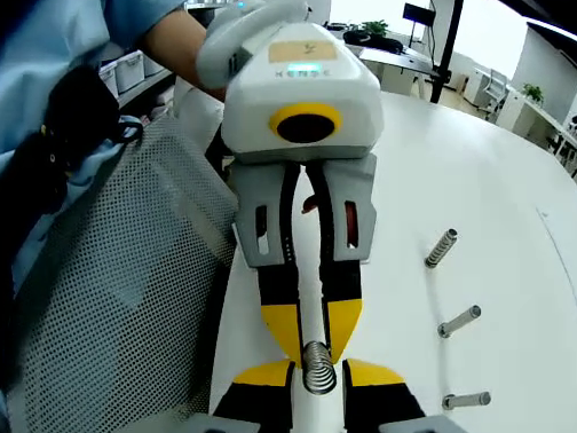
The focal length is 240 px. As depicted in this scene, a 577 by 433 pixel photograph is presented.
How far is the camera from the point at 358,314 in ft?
0.414

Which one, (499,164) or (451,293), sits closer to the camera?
(451,293)

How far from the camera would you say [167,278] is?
208mm

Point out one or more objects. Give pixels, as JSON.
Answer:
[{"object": "mesh chair", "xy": [120, 309]}]

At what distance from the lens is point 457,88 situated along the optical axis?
3.316 metres

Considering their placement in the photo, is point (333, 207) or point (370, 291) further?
point (370, 291)

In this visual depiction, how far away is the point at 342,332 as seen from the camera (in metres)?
0.127

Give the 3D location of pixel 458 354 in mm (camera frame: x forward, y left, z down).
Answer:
(168, -169, 135)

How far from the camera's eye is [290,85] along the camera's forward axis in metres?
0.074

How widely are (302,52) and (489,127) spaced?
0.873 metres

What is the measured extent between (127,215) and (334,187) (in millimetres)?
178

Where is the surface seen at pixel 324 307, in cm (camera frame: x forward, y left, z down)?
(13.0, -2.0, 5.2)

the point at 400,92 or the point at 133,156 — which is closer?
the point at 133,156

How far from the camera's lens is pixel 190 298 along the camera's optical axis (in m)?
0.224

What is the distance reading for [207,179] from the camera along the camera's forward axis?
268mm

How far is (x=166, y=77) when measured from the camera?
59.77 inches

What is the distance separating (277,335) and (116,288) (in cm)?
14.2

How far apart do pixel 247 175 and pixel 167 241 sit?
13.3 cm
